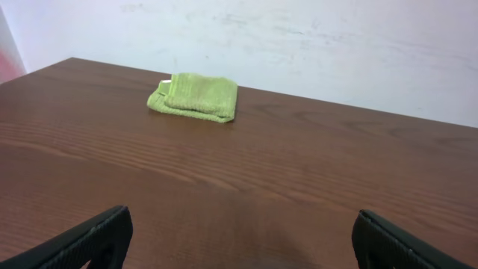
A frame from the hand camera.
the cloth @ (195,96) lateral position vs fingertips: Left: 9.0 cm.
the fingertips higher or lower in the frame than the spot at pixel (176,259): Higher.
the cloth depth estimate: 48.2 cm.
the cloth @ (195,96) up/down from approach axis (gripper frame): Down: 7.1 cm.
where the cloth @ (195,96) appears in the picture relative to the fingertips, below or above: Above.
